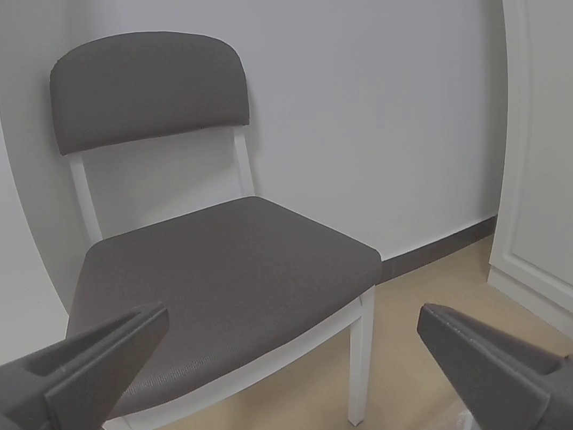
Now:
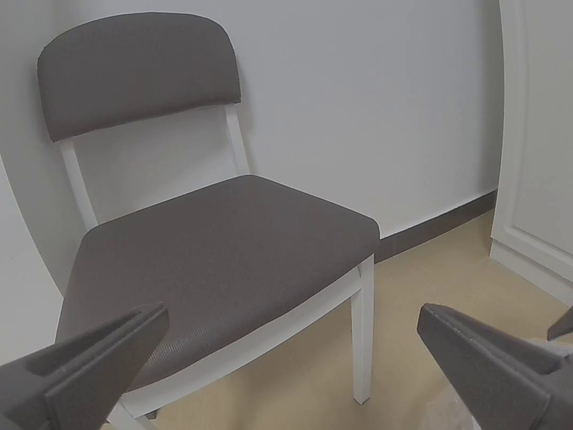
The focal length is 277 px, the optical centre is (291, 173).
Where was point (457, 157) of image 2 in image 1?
[459, 183]
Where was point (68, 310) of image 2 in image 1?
[74, 326]
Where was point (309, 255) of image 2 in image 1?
[312, 284]
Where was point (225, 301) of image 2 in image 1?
[230, 327]
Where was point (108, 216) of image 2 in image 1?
[113, 231]
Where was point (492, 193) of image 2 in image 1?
[491, 218]
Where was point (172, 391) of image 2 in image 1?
[174, 410]
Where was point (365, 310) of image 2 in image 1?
[363, 336]
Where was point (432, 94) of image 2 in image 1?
[436, 121]
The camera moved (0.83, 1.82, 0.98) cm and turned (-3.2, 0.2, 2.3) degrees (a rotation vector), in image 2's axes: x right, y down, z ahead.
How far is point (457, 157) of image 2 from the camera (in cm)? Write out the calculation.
Match in image 1: (459, 183)
Lens distortion: too large to triangulate
Depth ≈ 91.8 cm
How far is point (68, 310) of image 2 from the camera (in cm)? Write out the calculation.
Match in image 1: (74, 326)
Lens distortion: too large to triangulate
Depth ≈ 23.4 cm
